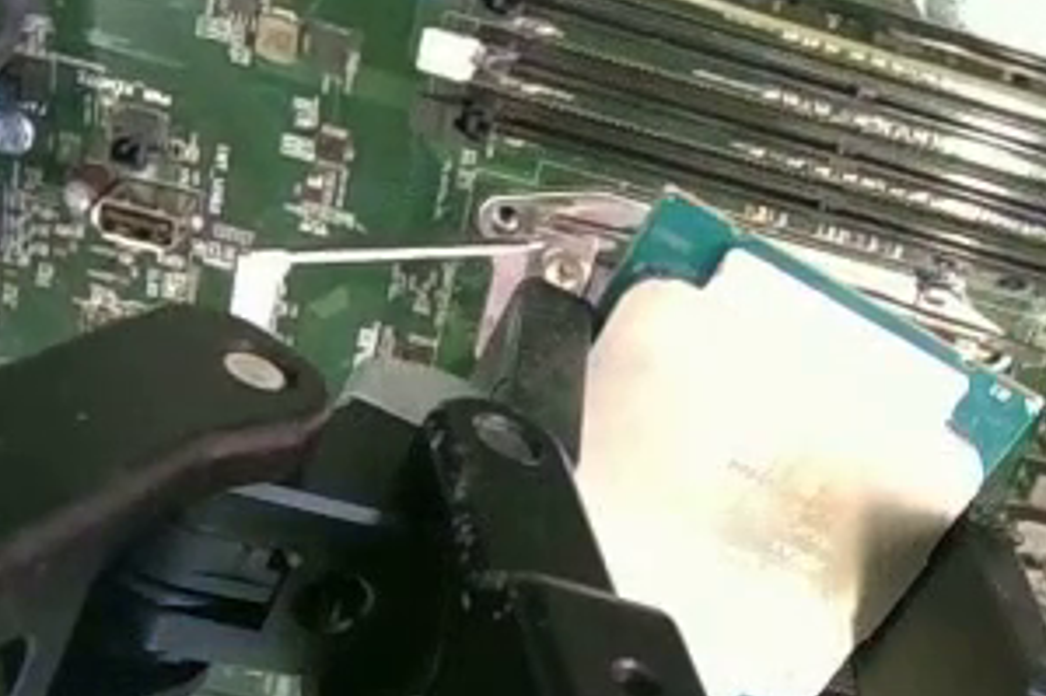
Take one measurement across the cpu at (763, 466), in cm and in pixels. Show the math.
Actual size ≈ 4.2 cm
Edge pixels: (599, 333), (908, 584)
Size in pixels = √((908 − 599)² + (584 − 333)²) = 398 px
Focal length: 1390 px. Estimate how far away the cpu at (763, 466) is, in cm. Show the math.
Depth = focal length × actual size / size in pixels = 1390 × 4.2 / 398 = 14.7 cm
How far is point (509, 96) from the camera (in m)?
0.24
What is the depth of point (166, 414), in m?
0.09
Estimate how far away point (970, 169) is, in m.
0.25
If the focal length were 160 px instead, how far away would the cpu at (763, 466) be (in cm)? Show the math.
Depth = focal length × actual size / size in pixels = 160 × 4.2 / 398 = 1.7 cm
